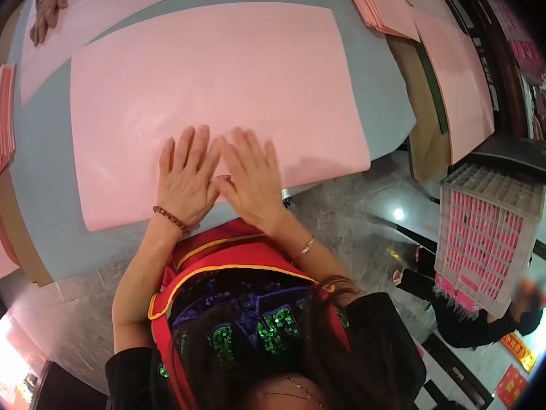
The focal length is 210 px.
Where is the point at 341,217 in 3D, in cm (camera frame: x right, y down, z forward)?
(35.8, 6.3, 105.4)

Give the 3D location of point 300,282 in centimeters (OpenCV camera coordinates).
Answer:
(3.1, 8.5, 22.0)

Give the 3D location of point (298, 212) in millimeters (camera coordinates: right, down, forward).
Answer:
(118, 33, 964)

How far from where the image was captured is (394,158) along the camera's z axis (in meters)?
1.041

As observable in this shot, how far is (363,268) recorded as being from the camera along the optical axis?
48.17 inches

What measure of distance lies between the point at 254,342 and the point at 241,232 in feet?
0.716

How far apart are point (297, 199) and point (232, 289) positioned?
762 mm

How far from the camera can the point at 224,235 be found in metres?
0.372

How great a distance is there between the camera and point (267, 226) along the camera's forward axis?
0.315m

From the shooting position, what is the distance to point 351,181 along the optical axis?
1.009 m

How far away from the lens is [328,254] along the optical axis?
0.354 metres

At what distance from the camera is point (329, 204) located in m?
0.997

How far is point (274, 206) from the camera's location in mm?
317

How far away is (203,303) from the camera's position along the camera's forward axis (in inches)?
7.83
